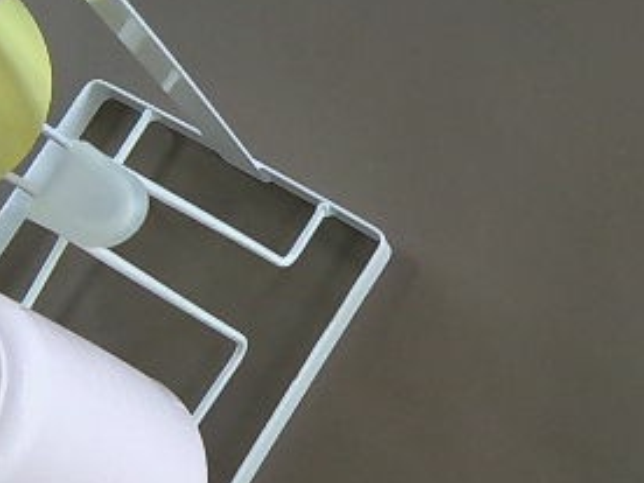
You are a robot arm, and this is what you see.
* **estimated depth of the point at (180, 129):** 0.42 m.
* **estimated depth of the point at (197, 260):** 0.40 m.
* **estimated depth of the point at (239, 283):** 0.40 m.
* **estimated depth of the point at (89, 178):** 0.24 m.
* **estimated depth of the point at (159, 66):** 0.33 m.
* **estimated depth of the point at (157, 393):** 0.30 m.
